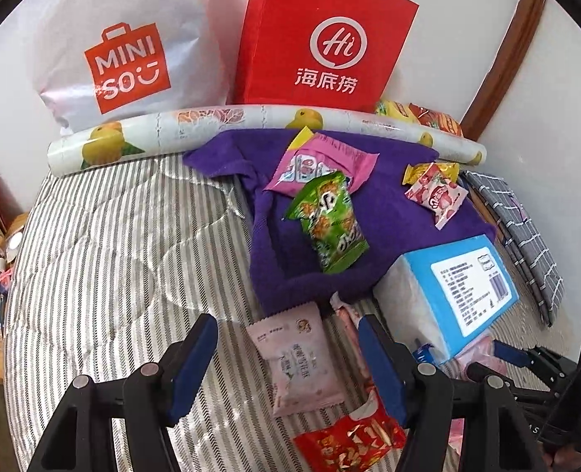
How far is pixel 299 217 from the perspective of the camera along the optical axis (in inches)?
9.44

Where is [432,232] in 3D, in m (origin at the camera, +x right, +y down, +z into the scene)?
(0.183, -0.007, 0.296)

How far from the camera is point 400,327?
7.30 inches

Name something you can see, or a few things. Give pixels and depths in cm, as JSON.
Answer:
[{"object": "red foil packet", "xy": [348, 441], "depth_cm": 11.8}, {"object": "pale pink sachet", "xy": [298, 362], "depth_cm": 15.1}]

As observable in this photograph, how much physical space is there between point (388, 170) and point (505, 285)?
23.2 cm

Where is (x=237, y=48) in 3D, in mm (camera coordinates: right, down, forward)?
(-83, -306, 326)

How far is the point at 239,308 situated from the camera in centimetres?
18.7

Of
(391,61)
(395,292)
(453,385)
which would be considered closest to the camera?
(453,385)

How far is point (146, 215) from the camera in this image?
8.67 inches

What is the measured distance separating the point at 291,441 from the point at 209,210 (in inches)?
8.35

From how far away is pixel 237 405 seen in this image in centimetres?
14.1

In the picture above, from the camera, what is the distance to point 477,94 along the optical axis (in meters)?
0.530

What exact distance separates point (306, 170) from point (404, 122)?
10.74 inches

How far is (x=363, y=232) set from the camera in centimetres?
26.2

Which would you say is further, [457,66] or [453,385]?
[457,66]

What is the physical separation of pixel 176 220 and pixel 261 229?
3.70 inches

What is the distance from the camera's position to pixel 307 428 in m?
0.139

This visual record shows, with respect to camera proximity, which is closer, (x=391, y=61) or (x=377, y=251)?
(x=377, y=251)
